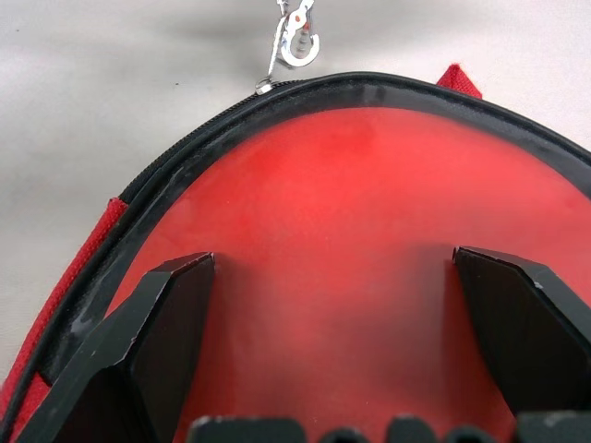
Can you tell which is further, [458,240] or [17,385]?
[458,240]

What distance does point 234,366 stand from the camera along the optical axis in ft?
0.30

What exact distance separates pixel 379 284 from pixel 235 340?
0.04 m

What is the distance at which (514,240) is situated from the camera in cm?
10.7

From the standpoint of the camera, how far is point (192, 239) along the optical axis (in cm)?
10.6

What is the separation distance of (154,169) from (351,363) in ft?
0.26

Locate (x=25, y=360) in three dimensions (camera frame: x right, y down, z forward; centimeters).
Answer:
(-6.0, 3.2, 8.2)

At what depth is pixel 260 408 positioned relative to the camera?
3.37 inches

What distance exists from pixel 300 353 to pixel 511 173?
0.299 ft

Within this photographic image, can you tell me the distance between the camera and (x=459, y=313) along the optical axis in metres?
0.10

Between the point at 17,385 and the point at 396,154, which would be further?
the point at 396,154

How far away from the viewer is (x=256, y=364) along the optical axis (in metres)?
0.09

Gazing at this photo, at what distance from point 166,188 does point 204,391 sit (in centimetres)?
5.7

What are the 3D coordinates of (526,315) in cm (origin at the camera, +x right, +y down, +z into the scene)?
(4.7, 1.9, 7.2)

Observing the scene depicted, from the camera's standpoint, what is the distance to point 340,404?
8.8 centimetres

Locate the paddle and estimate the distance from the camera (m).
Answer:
[370, 212], 0.112 m

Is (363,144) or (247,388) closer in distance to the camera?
(247,388)

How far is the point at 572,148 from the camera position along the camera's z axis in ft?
0.43
